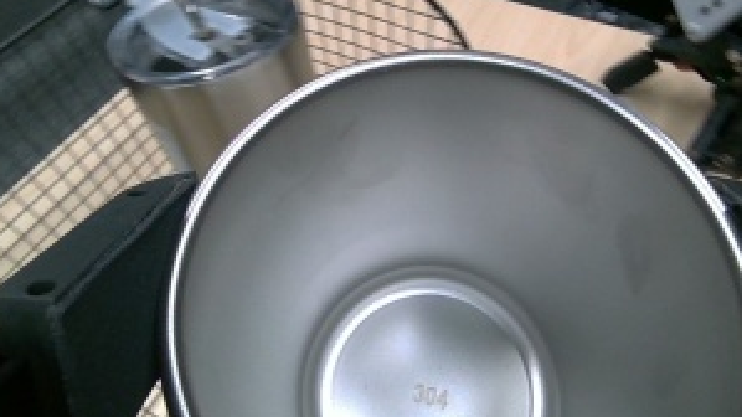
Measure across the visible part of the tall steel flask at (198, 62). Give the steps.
Actual span ≈ 8.2 cm
Edge pixels: (138, 100), (294, 4)
Span in the image = √((294 − 138)² + (100 − 4)²) = 183 px
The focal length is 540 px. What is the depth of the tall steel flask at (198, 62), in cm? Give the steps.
Distance from the camera = focal length × actual span / span in the image = 540 × 8.2 / 183 = 24.2 cm
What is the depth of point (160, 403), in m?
0.309
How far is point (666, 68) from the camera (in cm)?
47.1
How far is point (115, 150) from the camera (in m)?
0.429
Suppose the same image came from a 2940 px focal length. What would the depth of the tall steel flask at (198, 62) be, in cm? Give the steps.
Distance from the camera = focal length × actual span / span in the image = 2940 × 8.2 / 183 = 131.7 cm
